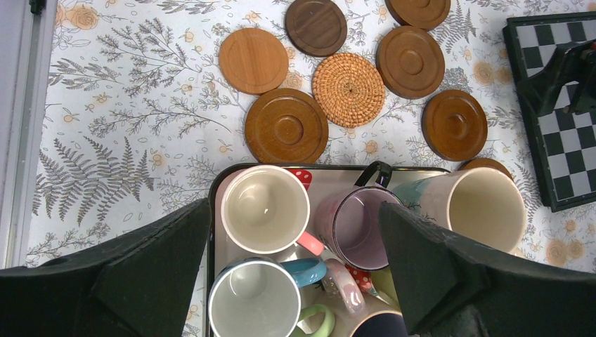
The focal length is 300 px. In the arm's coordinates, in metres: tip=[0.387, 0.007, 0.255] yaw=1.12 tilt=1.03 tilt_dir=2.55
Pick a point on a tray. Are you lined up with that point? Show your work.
Tray: pixel (334, 178)
Going straight down, the gripper lands at: (254, 211)
Offset right in the image: about 0.104 m
Offset up in the image: about 0.044 m
Image right, in the arm's axes = (cos(yaw), sin(yaw)) = (cos(1.12), sin(1.12)) = (0.436, 0.900)
Image up, in the arm's axes = (-sin(yaw), cos(yaw)) = (-0.900, 0.436)
Move = offset right * image right + offset up * image up = 0.104 * (0.436, 0.900) + 0.044 * (-0.900, 0.436) = (0.006, 0.113) m
Target = tip + move = (0.387, 0.007) + (0.006, 0.113) = (0.393, 0.120) m
Length of the move = sqrt(0.006^2 + 0.113^2) = 0.113 m
Lined up (within 0.02 m)? 0.113 >= 0.02, so no
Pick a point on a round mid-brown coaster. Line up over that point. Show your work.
Round mid-brown coaster: pixel (348, 90)
Going straight down, the gripper lands at: (254, 211)
Offset right in the image: about 0.126 m
Offset up in the image: about 0.167 m
Image right, in the arm's axes = (cos(yaw), sin(yaw)) = (cos(1.12), sin(1.12)) = (0.436, 0.900)
Image up, in the arm's axes = (-sin(yaw), cos(yaw)) = (-0.900, 0.436)
Move = offset right * image right + offset up * image up = 0.126 * (0.436, 0.900) + 0.167 * (-0.900, 0.436) = (-0.095, 0.186) m
Target = tip + move = (0.387, 0.007) + (-0.095, 0.186) = (0.292, 0.193) m
Length of the move = sqrt((-0.095)^2 + 0.186^2) = 0.209 m
Lined up before the move (within 0.02 m)? 0.209 >= 0.02, so no
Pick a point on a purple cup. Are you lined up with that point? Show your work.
Purple cup: pixel (353, 222)
Going straight down, the gripper lands at: (254, 211)
Offset right in the image: about 0.130 m
Offset up in the image: about -0.015 m
Image right, in the arm's axes = (cos(yaw), sin(yaw)) = (cos(1.12), sin(1.12)) = (0.436, 0.900)
Image up, in the arm's axes = (-sin(yaw), cos(yaw)) = (-0.900, 0.436)
Move = offset right * image right + offset up * image up = 0.130 * (0.436, 0.900) + (-0.015) * (-0.900, 0.436) = (0.070, 0.110) m
Target = tip + move = (0.387, 0.007) + (0.070, 0.110) = (0.457, 0.117) m
Length of the move = sqrt(0.070^2 + 0.110^2) = 0.130 m
Lined up (within 0.02 m)? 0.130 >= 0.02, so no
